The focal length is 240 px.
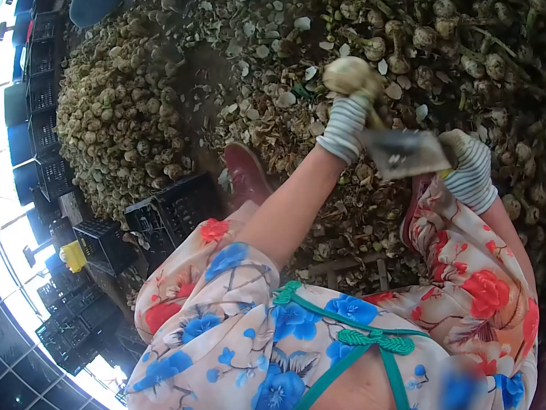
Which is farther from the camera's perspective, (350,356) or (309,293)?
(309,293)

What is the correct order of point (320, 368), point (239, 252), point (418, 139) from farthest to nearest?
1. point (239, 252)
2. point (418, 139)
3. point (320, 368)

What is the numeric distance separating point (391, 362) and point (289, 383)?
86 mm

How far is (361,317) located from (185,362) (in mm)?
165

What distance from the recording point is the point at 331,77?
0.26m

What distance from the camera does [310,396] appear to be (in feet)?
0.44

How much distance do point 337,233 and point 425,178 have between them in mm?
271

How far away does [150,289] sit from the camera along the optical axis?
1.130 ft

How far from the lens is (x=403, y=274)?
563mm

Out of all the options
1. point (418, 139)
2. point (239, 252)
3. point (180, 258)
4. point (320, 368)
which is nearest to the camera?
point (320, 368)

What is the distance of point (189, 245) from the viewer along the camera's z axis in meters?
0.45

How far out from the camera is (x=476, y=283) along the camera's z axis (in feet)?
0.50

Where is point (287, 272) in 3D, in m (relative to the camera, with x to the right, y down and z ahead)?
(0.046, 0.212, 0.728)

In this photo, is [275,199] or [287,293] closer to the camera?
[287,293]

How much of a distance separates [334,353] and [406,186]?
45.1cm

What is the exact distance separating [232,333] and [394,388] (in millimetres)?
140

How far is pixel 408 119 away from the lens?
42.2cm

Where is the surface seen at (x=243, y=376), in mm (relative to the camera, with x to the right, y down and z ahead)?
(-21, 121, 135)

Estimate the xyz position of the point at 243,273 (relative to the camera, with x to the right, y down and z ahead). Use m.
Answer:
(-0.035, 0.080, 0.271)

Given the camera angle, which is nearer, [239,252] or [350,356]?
[350,356]

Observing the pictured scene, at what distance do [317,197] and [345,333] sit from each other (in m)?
0.18

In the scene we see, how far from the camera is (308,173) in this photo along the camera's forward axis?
0.997 feet

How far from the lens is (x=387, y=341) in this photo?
0.16 metres
